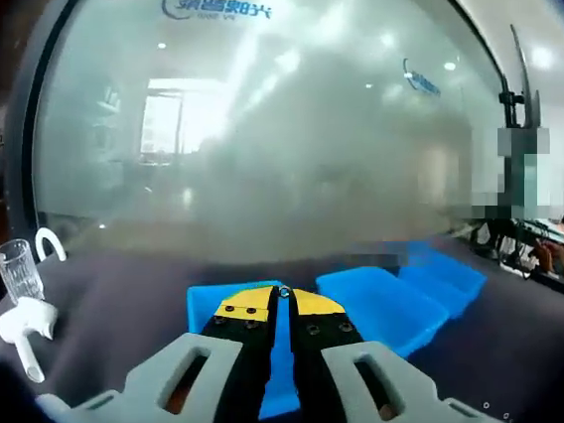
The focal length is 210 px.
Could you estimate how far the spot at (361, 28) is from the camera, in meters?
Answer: Looks like 0.360 m.
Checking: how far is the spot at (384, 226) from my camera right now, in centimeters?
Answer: About 54.7 cm.
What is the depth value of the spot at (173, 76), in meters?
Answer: Close to 0.278 m.
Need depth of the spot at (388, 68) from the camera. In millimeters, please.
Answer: It's roughly 418 mm from the lens.
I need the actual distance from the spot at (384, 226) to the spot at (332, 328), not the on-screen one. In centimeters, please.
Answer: I get 54.9 cm.
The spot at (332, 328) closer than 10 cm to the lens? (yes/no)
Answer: yes
